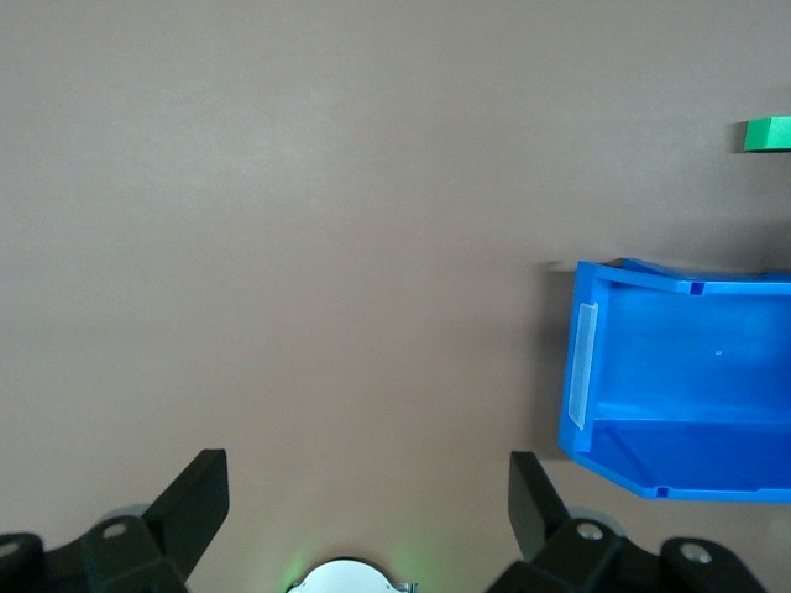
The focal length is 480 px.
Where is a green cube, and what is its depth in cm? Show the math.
Location: (766, 132)
Edges: (766, 117), (766, 151)
Size in pixels = 151 − 117 = 34 px
Physical size ≈ 3.6 cm
Distance = focal length × physical size / size in pixels = 480 × 3.6 / 34 = 50.8 cm
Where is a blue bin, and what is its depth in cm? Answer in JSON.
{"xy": [582, 370], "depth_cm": 56.7}
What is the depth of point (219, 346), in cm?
64.1
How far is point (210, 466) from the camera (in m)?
0.14
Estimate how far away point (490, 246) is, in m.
0.60
